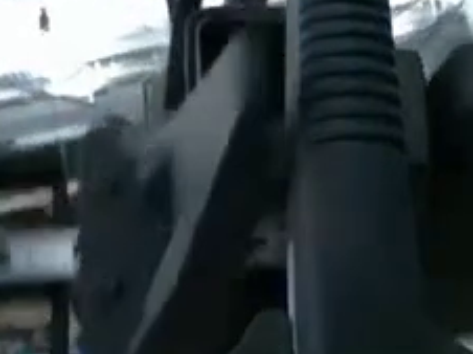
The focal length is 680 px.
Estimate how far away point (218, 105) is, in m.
0.108
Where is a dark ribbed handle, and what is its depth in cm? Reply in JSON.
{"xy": [358, 325], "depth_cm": 8.5}
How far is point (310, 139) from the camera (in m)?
0.098
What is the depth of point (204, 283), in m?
0.125
